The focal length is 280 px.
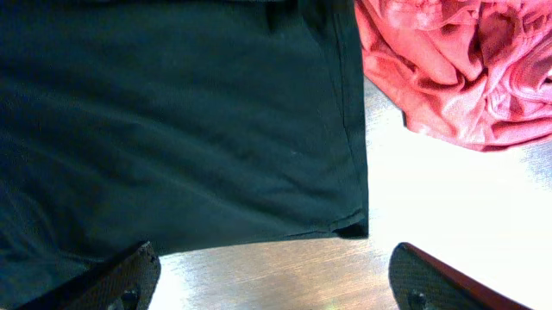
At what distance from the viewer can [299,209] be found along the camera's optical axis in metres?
0.316

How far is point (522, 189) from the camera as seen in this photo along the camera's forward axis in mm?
305

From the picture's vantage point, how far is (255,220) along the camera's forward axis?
323 millimetres

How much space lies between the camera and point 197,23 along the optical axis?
0.255 metres

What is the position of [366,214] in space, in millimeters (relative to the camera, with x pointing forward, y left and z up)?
(319, -107, -70)

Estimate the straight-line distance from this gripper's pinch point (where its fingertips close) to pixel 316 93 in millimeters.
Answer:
207

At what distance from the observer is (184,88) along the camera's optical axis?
0.903 feet

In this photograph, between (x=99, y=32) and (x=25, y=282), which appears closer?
(x=99, y=32)

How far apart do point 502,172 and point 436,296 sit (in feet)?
1.010

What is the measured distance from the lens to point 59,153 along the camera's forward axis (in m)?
0.300

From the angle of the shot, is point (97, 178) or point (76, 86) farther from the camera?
point (97, 178)

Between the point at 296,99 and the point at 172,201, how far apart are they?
18.2 centimetres

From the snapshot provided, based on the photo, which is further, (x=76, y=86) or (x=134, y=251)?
(x=76, y=86)

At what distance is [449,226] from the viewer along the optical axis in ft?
1.062

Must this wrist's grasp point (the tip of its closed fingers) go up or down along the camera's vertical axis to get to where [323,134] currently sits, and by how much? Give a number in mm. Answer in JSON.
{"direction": "up", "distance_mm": 55}

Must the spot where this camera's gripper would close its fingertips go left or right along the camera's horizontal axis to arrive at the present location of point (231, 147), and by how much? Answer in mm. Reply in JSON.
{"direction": "left", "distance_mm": 44}

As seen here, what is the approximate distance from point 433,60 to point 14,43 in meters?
0.379

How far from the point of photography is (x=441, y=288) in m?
0.067

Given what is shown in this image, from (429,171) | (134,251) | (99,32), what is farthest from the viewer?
(429,171)

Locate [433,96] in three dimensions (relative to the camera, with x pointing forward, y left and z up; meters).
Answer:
(0.238, -0.137, 0.049)

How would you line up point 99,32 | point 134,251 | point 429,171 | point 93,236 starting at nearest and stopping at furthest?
point 134,251, point 99,32, point 429,171, point 93,236

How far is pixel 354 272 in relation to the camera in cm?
35.1

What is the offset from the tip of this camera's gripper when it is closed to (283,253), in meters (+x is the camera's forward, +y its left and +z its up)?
(0.249, -0.012, -0.088)

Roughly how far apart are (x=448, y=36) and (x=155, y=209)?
33.2 centimetres

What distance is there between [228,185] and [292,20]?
0.180m

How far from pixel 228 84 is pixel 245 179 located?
10.3 centimetres

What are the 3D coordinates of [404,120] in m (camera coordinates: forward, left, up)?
(0.282, -0.132, 0.034)
